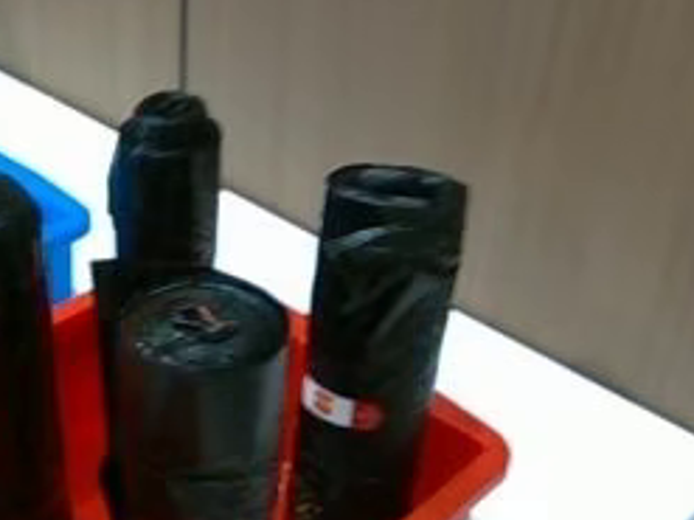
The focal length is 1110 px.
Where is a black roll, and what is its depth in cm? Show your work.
Position in the image: (391, 217)
Endpoints: (308, 375), (430, 390)
Size in pixels = sqrt((430 - 308)^2 + (390 - 375)^2) = 123 px
True size: about 4.1 cm
Depth = focal length * true size / size in pixels = 1110 * 4.1 / 123 = 37.0 cm
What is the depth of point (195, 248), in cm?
40.9
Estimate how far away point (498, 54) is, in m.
0.511
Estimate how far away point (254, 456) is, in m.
0.288
